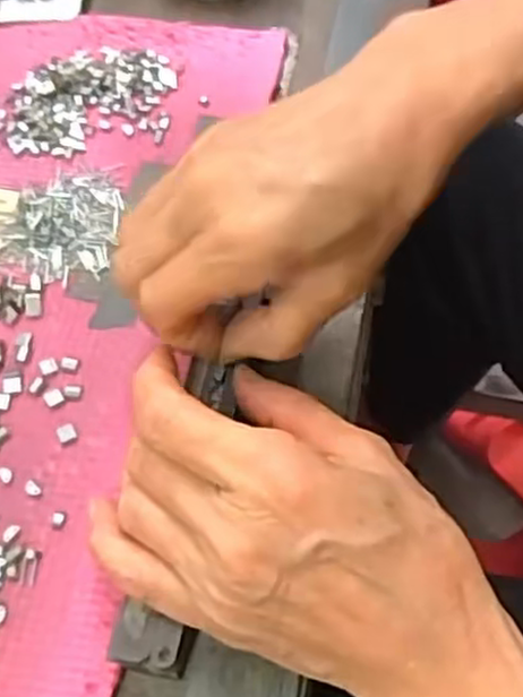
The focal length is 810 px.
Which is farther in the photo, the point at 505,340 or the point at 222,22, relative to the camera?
the point at 505,340

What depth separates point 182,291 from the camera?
10.22 inches

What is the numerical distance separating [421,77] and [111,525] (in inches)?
7.01

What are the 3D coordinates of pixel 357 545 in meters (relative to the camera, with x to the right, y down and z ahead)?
(0.028, 0.057, 0.239)

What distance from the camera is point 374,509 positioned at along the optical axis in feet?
0.803

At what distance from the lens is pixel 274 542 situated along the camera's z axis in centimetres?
23.8

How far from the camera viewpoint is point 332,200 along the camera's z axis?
0.800 feet

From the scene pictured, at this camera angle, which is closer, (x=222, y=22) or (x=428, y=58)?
(x=428, y=58)

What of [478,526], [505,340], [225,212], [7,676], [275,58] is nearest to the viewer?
[225,212]

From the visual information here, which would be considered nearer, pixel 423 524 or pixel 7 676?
pixel 423 524

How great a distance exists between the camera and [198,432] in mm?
246

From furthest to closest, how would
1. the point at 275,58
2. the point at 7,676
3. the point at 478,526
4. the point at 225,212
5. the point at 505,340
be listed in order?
the point at 478,526 → the point at 505,340 → the point at 275,58 → the point at 7,676 → the point at 225,212

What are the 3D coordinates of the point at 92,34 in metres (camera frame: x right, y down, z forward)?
(-0.090, -0.168, 0.429)

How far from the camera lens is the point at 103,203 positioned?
371 millimetres

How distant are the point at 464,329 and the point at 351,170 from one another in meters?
0.357

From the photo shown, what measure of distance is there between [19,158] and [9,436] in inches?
5.59

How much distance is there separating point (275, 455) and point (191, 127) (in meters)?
0.206

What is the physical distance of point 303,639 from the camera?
0.822 ft

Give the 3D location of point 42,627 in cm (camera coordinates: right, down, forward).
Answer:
(-7.5, 9.5, 29.1)

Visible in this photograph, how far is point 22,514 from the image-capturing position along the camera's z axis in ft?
1.013

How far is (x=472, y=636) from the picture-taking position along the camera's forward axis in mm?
243

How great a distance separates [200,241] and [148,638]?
12.8 cm

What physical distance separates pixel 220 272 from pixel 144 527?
0.283 feet
